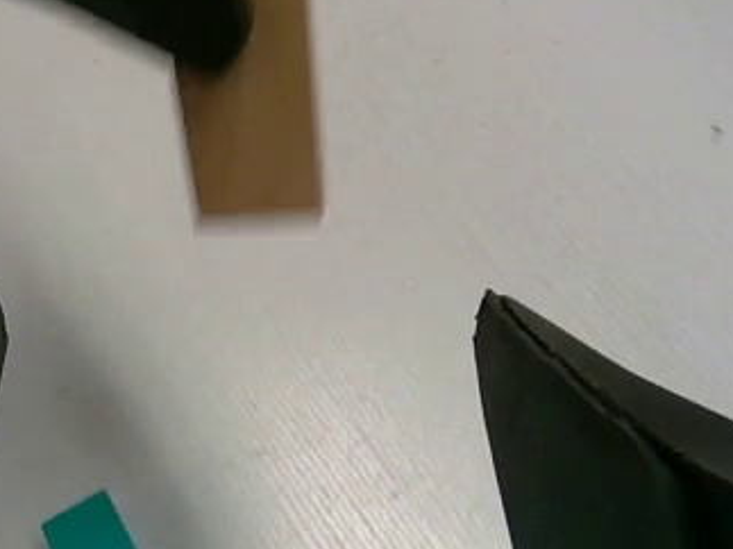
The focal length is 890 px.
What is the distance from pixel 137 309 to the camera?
37.3 centimetres

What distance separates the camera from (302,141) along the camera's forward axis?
0.509 ft

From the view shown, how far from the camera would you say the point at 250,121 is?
0.152m

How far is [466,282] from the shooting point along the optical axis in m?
0.396

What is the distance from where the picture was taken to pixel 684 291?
0.404 metres

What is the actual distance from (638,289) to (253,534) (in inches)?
7.72

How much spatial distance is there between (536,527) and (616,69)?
1.237 ft

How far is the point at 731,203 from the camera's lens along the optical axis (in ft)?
1.404

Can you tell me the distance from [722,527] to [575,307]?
1.073 ft

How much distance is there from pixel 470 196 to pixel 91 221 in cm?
17.3

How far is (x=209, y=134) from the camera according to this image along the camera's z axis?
15.2 centimetres

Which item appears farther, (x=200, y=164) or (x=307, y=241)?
(x=307, y=241)

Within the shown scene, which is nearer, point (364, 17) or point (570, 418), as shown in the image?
point (570, 418)

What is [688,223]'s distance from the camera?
0.420 meters

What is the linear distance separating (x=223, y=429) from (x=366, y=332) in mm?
73

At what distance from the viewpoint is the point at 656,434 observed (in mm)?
93

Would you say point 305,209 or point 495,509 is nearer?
point 305,209

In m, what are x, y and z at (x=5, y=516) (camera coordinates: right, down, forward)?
(-0.137, 0.092, 0.330)

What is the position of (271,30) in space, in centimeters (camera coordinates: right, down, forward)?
(-1.6, -4.1, 14.7)

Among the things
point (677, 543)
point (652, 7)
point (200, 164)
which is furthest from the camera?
point (652, 7)

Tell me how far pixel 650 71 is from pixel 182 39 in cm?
36.8

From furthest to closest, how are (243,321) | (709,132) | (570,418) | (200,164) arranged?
(709,132) → (243,321) → (200,164) → (570,418)

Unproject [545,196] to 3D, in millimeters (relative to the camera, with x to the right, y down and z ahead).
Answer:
(82, -37, 420)
